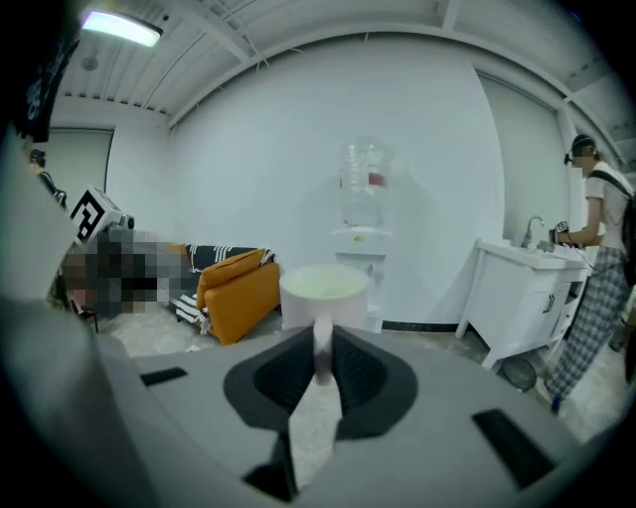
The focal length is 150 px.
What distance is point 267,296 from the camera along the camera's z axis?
1185 millimetres

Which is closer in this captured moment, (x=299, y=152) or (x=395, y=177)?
(x=395, y=177)

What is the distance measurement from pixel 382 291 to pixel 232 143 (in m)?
1.911

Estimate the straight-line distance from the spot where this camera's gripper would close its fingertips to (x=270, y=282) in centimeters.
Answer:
120.9

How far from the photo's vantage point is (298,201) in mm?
1142

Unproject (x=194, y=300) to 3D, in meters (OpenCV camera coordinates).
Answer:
(-0.949, 0.360, 0.896)

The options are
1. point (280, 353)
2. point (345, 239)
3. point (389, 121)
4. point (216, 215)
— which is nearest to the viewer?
point (280, 353)

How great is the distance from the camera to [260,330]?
1.169m

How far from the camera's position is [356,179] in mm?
689

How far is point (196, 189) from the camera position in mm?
1536

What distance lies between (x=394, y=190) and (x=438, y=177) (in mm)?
333

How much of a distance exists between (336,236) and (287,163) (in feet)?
2.719

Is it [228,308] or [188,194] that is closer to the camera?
[228,308]

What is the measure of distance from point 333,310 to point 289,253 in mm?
1189

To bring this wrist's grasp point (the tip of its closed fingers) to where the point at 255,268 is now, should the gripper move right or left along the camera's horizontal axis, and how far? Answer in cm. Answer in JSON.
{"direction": "left", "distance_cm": 50.6}

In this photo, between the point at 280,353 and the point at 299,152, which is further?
the point at 299,152

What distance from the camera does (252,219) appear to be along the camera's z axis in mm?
1320

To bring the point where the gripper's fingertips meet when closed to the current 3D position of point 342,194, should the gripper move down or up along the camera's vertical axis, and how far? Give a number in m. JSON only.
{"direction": "up", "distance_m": 0.355}

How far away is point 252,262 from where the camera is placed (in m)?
1.049

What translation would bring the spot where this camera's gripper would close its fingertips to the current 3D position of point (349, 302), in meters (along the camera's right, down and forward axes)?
(0.028, -0.014, 0.006)

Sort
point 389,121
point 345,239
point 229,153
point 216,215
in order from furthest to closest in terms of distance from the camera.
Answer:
point 216,215 > point 229,153 > point 389,121 > point 345,239

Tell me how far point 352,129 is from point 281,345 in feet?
4.193

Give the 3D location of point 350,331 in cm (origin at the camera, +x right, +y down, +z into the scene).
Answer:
(2.0, 5.6, 9.7)

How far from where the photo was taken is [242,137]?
3.899ft

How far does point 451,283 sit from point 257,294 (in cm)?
144.6

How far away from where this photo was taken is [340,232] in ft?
2.343

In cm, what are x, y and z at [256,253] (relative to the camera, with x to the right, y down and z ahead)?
(-49.7, 1.2, 110.2)
